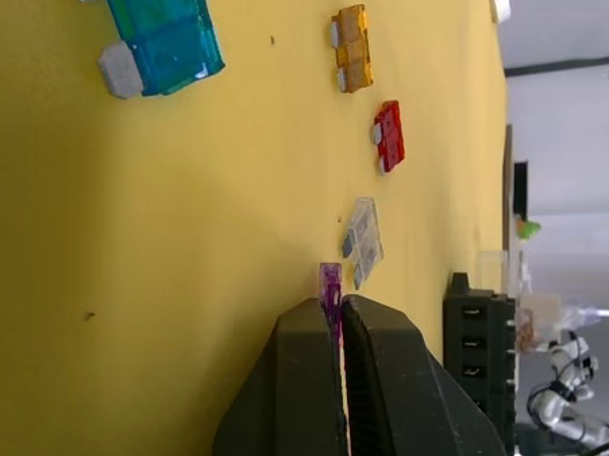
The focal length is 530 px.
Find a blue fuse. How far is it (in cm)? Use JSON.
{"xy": [166, 50], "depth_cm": 6.6}
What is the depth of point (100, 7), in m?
0.063
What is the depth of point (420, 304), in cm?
21.2
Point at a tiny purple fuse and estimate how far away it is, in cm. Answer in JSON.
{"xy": [328, 271], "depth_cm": 11.1}
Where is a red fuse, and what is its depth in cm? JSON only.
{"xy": [386, 127], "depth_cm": 15.6}
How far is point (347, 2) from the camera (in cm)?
13.3
